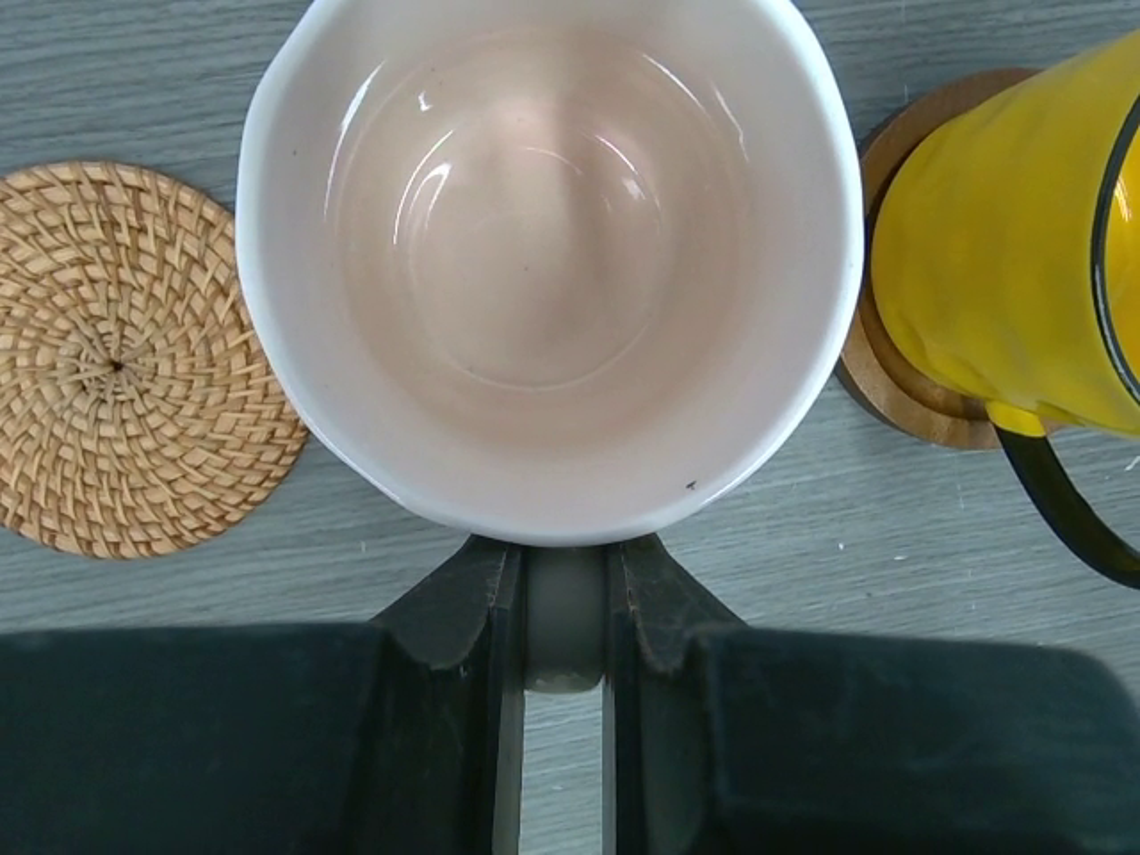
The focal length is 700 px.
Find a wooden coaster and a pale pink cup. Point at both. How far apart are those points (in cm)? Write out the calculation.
Wooden coaster: at (900, 364), depth ~ 20.7 cm
Pale pink cup: at (549, 268), depth ~ 13.1 cm
Difference in the image plane ~ 10.3 cm
Depth difference = 20.7 - 13.1 = 7.6 cm
Straight-line distance = sqrt(difference in the image plane**2 + depth difference**2) = sqrt(10.3**2 + 7.6**2) = 12.8 cm
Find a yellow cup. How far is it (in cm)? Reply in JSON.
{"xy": [1009, 248], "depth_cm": 13.7}
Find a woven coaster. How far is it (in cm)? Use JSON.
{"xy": [122, 360], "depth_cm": 18.8}
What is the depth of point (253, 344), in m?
0.191
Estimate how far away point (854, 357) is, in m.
0.203
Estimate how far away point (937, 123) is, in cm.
19.3
